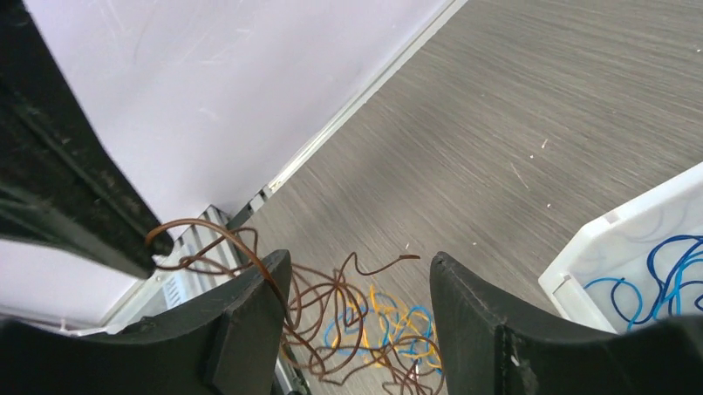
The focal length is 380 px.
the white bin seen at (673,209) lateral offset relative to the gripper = 7.7 in right
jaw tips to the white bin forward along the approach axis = 2.7 in
